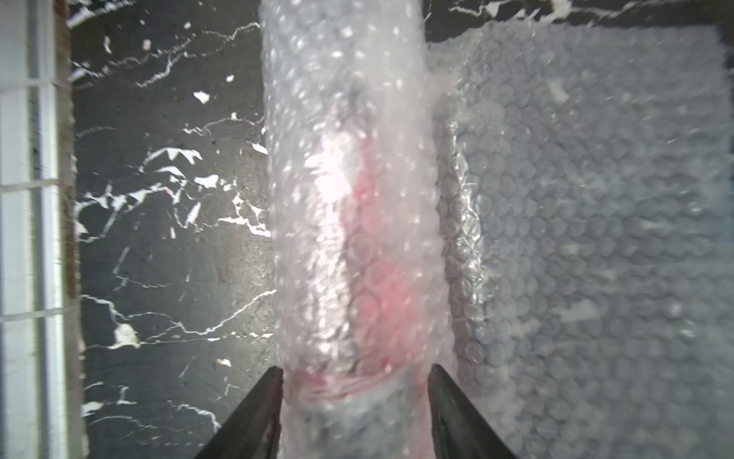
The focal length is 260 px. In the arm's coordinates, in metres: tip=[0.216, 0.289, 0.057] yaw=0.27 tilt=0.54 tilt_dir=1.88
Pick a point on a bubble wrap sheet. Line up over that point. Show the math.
Bubble wrap sheet: at (585, 129)
Where the gripper would land: (360, 336)
Gap right in the image ≈ 0.123 m
Gap up in the image ≈ 0.108 m
Image right, in the arm's axes = (cos(yaw), sin(yaw)) = (cos(0.27), sin(0.27)) = (0.964, 0.267)
Image up, in the arm's axes = (-sin(yaw), cos(yaw)) = (-0.267, 0.964)
Move = gap right × image right + gap up × image up = 0.123 × (0.964, 0.267) + 0.108 × (-0.267, 0.964) = (0.090, 0.137) m
Target = tip + move = (0.216, 0.289) + (0.090, 0.137) = (0.306, 0.426) m
Distance to move = √(0.090² + 0.137²) = 0.164 m
Lined up to begin with (within 0.02 m)? 0.164 ≥ 0.02, so no
